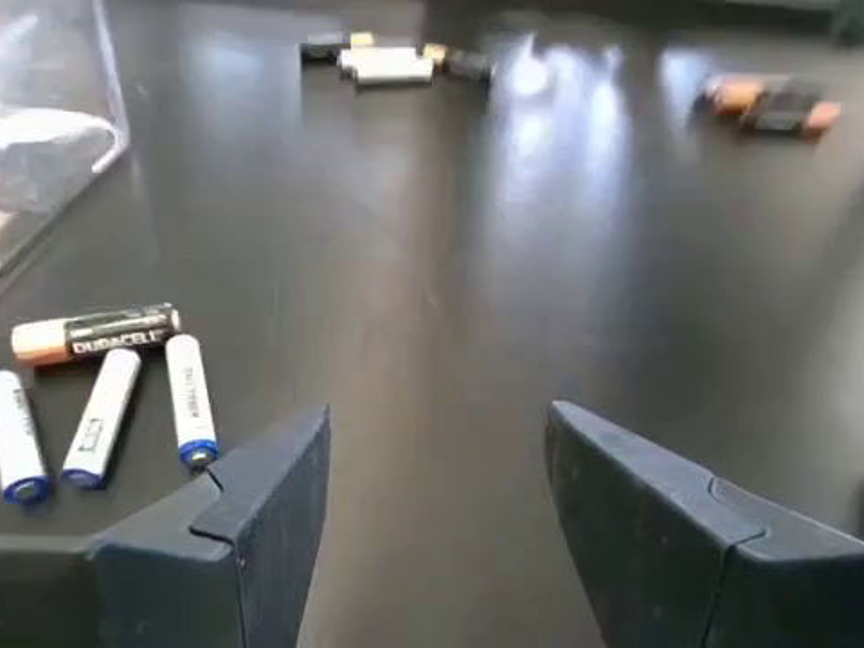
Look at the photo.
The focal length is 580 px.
For the slowest grab of the white Kirkland battery at pixel (197, 447), should the gripper parked at the left or right edge of the picture be used? Return JSON. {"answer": "right"}
In the camera view, is neither 'the gripper is right of the white Kirkland battery at pixel (197, 447)' nor 'the white Kirkland battery at pixel (197, 447) is left of the gripper' false? Return JSON. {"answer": "yes"}
